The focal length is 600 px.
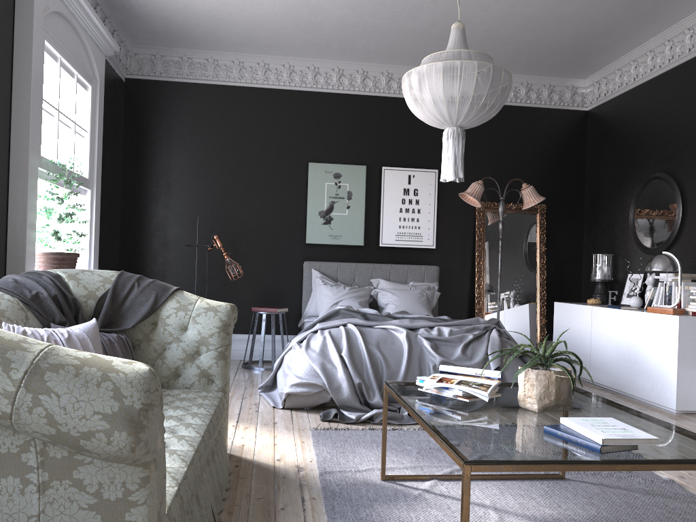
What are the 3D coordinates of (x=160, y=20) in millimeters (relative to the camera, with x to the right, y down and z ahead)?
(-2097, -2816, 6725)

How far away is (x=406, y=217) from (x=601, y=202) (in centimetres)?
257

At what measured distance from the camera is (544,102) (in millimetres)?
8220

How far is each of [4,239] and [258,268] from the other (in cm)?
370

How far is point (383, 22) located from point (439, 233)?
281 cm

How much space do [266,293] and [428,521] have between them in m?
5.25

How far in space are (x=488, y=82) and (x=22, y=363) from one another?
3508mm

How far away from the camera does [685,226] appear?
6288 millimetres

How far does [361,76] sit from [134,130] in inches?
117

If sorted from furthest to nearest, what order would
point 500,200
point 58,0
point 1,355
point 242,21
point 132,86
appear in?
point 500,200
point 132,86
point 242,21
point 58,0
point 1,355

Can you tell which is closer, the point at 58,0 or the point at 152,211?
the point at 58,0

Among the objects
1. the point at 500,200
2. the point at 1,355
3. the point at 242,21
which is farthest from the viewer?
the point at 500,200

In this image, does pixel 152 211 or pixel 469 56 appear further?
pixel 152 211

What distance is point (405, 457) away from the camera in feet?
12.6

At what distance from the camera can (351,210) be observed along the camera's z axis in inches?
311

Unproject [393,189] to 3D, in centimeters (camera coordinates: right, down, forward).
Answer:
(60, -110, 796)

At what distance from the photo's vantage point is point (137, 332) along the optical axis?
3639 millimetres

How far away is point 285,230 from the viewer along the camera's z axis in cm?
784

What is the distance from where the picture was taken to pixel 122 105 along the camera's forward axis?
748 cm

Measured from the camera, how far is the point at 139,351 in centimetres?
363

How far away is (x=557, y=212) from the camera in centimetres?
830

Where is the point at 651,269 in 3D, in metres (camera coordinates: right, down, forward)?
(2.87, -0.03, 5.71)

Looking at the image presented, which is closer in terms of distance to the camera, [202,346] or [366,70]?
[202,346]
